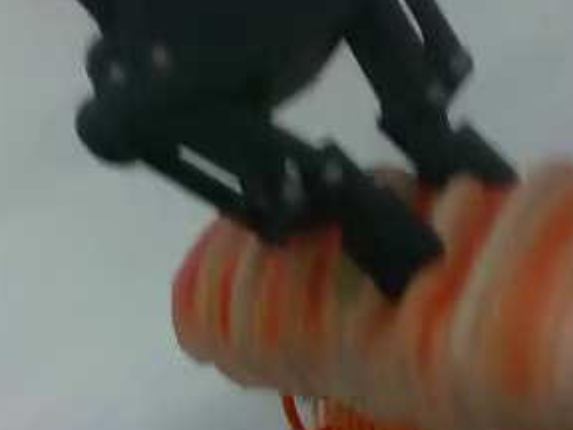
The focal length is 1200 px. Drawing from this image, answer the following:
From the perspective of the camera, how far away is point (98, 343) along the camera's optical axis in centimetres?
43.8

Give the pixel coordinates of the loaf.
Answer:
[526, 319]

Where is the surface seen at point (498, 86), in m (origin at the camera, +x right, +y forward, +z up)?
(0.080, 0.461, 0.049)

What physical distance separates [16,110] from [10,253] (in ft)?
0.385

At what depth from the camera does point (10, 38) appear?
2.175 feet

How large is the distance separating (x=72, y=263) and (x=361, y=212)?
268mm

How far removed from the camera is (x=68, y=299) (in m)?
0.465

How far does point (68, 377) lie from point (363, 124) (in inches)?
5.93

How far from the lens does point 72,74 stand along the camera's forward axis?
1.977 ft

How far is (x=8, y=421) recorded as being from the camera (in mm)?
426

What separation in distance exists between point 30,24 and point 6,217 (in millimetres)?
176

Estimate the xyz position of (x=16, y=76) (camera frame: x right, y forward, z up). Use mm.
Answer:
(-140, 626, 72)

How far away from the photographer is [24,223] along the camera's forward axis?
517 mm

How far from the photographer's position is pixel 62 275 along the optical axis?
1.572 ft

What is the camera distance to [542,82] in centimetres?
45.3
